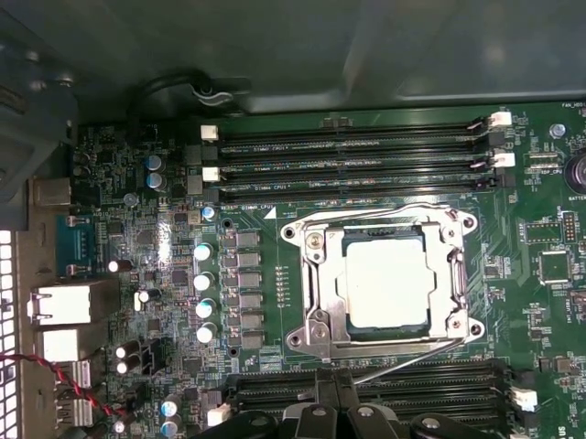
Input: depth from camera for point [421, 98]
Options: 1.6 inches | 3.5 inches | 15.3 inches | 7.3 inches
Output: 7.3 inches
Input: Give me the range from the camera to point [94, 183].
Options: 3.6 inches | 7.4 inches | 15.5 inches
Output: 7.4 inches
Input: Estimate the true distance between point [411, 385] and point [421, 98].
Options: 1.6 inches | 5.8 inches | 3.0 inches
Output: 5.8 inches
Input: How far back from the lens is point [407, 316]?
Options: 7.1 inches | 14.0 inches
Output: 7.1 inches
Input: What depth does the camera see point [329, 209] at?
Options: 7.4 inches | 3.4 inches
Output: 7.4 inches
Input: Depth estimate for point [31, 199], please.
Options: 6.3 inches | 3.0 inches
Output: 6.3 inches
